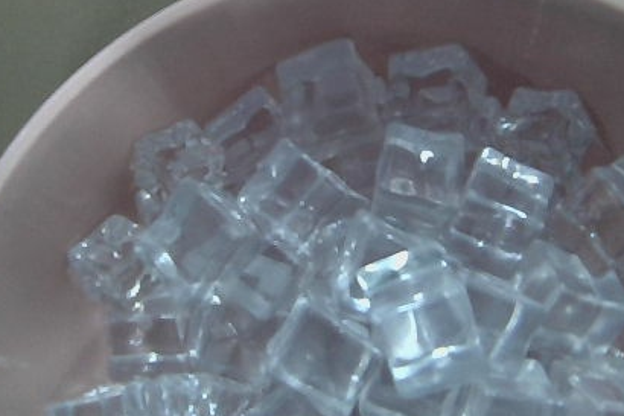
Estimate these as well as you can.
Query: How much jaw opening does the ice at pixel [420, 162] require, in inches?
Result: About 0.8 inches.
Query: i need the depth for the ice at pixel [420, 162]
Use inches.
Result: About 7.2 inches.
